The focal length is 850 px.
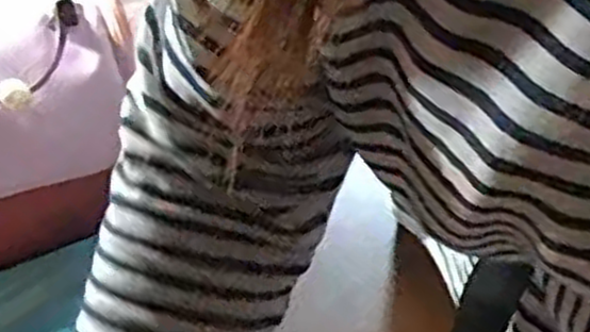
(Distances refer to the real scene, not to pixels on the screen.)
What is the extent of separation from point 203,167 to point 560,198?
0.471 ft

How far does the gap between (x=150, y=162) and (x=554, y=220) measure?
161 mm

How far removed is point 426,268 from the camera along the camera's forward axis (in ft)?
2.035

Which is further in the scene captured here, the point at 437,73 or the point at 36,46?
the point at 36,46

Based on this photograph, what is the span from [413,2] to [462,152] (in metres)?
0.051

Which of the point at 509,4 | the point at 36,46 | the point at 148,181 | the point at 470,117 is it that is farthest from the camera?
the point at 36,46

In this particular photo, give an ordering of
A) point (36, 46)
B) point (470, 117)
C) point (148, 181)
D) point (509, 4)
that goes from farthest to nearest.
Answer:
point (36, 46) → point (148, 181) → point (470, 117) → point (509, 4)

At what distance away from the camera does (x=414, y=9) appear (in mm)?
259

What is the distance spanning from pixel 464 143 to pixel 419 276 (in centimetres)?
37.0

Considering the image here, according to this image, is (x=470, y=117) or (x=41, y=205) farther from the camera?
(x=41, y=205)

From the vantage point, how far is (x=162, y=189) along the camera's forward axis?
345 mm

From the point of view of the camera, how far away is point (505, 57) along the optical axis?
244 mm

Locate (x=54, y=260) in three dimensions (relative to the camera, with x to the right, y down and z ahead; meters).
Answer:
(-0.189, 0.074, 0.655)

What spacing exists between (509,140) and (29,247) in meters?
0.479

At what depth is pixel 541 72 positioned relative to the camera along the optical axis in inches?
9.26

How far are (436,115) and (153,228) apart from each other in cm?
13.4

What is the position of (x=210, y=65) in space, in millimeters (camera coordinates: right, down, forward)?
(-32, -38, 317)

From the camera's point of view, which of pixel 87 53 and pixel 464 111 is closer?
pixel 464 111

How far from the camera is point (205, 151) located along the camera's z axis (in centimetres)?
34.2

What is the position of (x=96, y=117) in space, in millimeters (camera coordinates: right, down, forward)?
(-146, -35, 611)

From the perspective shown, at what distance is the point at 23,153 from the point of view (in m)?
0.587

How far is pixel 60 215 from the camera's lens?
636 mm

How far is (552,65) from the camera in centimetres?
23.2
